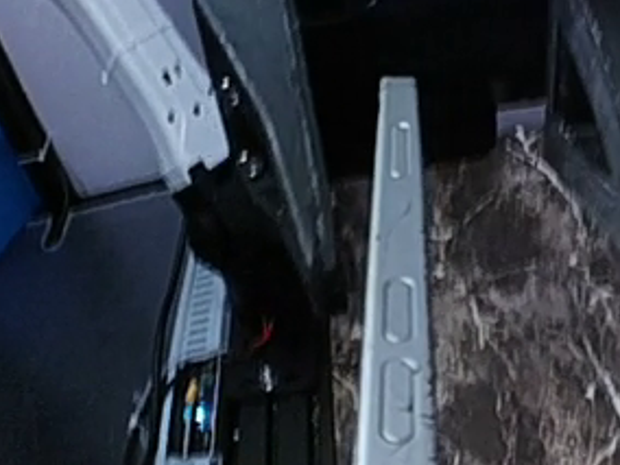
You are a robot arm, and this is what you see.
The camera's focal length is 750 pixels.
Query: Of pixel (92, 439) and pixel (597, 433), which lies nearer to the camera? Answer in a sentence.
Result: The closer one is pixel (597, 433).
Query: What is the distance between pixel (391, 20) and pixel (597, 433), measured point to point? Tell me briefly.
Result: Around 353 mm, point to point.
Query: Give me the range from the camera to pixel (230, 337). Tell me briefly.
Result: About 580 mm.
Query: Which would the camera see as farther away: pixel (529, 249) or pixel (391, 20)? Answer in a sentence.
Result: Pixel (529, 249) is the farther one.
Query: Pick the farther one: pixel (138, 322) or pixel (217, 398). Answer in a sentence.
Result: It would be pixel (138, 322).
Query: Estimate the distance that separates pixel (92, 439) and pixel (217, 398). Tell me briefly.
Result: Approximately 104 mm.
